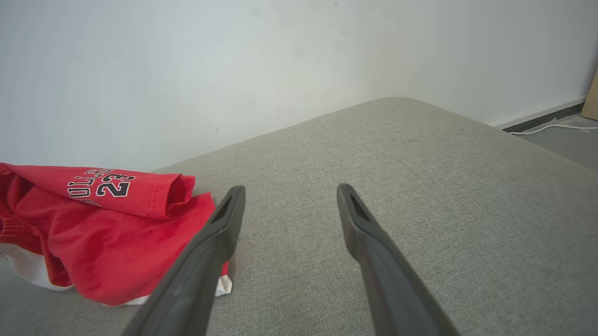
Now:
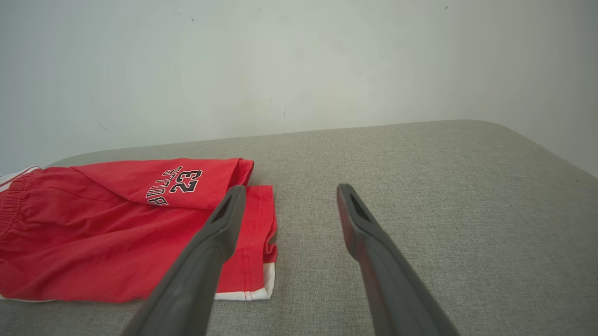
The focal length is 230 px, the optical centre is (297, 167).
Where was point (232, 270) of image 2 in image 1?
hidden
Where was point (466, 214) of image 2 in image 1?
[369, 182]
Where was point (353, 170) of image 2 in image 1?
[276, 168]
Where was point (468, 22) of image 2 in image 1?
[358, 14]
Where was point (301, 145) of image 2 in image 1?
[230, 157]
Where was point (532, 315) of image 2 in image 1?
[421, 251]
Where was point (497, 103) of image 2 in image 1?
[402, 79]
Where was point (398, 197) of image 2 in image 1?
[313, 182]
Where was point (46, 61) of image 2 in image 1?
out of view
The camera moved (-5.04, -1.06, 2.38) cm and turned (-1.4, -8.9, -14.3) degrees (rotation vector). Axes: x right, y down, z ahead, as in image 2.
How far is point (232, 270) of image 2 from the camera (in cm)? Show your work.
Match in image 1: hidden, so can't triangulate
Depth by eye: about 18.1 cm
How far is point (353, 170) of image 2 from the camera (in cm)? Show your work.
Match in image 1: (276, 168)
Lens distortion: small
Corrected for the turn = (276, 168) rotated by (1.4, 8.9, 14.3) degrees = (313, 162)
Parallax in x = 313 - 353 = -40 px
Pixels from centre = 313 - 297 = 16 px
Depth = (focal length * move right - pixels from centre * move ahead) / parallax = (230 * (-5.04) - 16 * 2.38) / (-40) = (-1159.2 - 38.08) / (-40) = -1197.28 / (-40) = 29.9 cm
